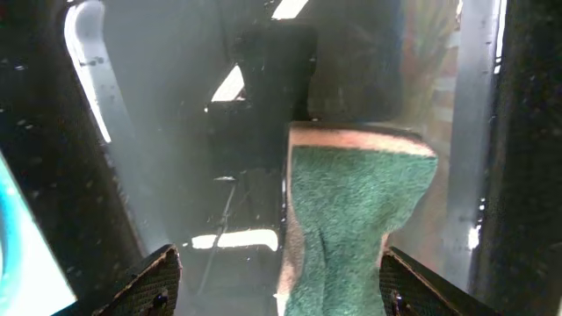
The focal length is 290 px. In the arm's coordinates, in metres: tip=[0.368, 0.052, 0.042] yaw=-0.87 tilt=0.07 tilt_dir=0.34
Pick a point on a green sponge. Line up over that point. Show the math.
Green sponge: at (351, 219)
Where the gripper would land: (276, 196)
Gap right in the picture ≈ 0.029 m
Gap up in the picture ≈ 0.006 m (as if seen from straight overhead; perspective puts the point's pixel below the landing spot)
Picture right, in the arm's axes = (cos(yaw), sin(yaw)) = (cos(-0.87), sin(-0.87)) = (0.645, -0.764)
Picture up, in the arm's axes = (-sin(yaw), cos(yaw)) = (0.764, 0.645)
Move = gap right · picture right + gap up · picture up = 0.029 · (0.645, -0.764) + 0.006 · (0.764, 0.645) = (0.023, -0.018) m
New position = tip + move = (0.368, 0.052) + (0.023, -0.018) = (0.391, 0.034) m
Length of the move = √(0.023² + (-0.018)²) = 0.029 m
Lined up before moving (within 0.02 m)? 0.029 ≥ 0.02, so no
